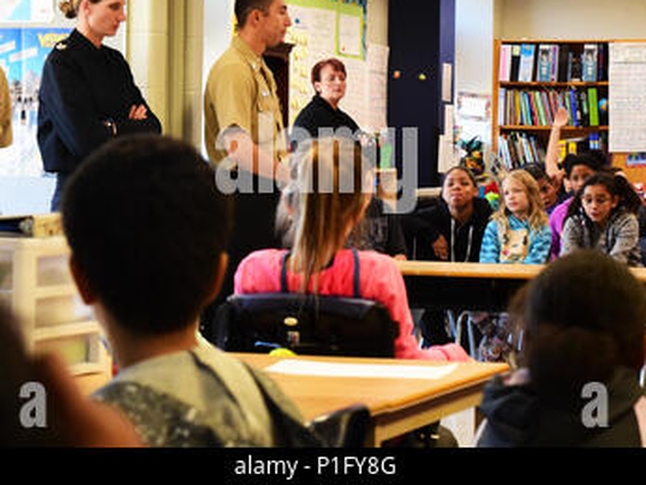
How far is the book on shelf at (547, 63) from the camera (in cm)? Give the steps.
Edges: (548, 44), (546, 82)
Actual size ≈ 34.4 cm
Apparent size = sqrt((548 - 546)^2 + (82 - 44)^2) = 38 px
Focal length ≈ 1300 px
Depth = focal length * actual size / apparent size = 1300 * 34.4 / 38 = 1176.8 cm
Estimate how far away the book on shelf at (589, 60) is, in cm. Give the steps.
Edges: (590, 44), (589, 81)
Actual size ≈ 33.9 cm
Apparent size = sqrt((590 - 589)^2 + (81 - 44)^2) = 37 px
Depth = focal length * actual size / apparent size = 1300 * 33.9 / 37 = 1191.1 cm
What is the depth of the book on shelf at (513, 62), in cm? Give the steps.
Edges: (512, 43), (511, 81)
Actual size ≈ 34.6 cm
Apparent size = sqrt((512 - 511)^2 + (81 - 43)^2) = 38 px
Depth = focal length * actual size / apparent size = 1300 * 34.6 / 38 = 1183.7 cm
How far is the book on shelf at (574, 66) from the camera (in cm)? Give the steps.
Edges: (573, 51), (571, 82)
Actual size ≈ 28.0 cm
Apparent size = sqrt((573 - 571)^2 + (82 - 51)^2) = 31 px
Depth = focal length * actual size / apparent size = 1300 * 28.0 / 31 = 1174.2 cm
